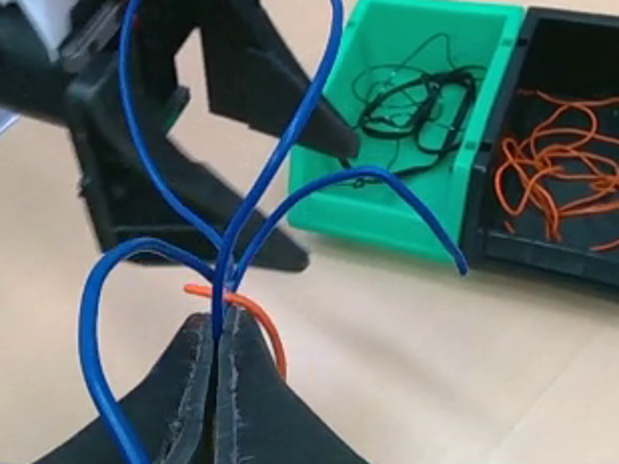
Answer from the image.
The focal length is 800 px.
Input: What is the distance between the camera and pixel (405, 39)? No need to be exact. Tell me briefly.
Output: The z-distance from the camera to pixel (405, 39) is 0.59 metres.
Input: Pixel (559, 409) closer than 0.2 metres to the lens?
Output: nope
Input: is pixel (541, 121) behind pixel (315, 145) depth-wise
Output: yep
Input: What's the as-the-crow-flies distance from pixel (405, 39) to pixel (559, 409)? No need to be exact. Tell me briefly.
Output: The vector from pixel (405, 39) to pixel (559, 409) has a length of 0.28 metres.
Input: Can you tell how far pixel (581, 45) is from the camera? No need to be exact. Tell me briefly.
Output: Along the camera's viewing axis, pixel (581, 45) is 0.55 metres out.
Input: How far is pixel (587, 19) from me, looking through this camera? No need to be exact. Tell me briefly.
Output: Pixel (587, 19) sits 0.53 metres from the camera.
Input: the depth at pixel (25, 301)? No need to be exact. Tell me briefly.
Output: The range from the camera to pixel (25, 301) is 0.60 metres.
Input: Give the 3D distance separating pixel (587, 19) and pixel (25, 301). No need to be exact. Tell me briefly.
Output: Taking depth into account, pixel (587, 19) and pixel (25, 301) are 0.45 metres apart.
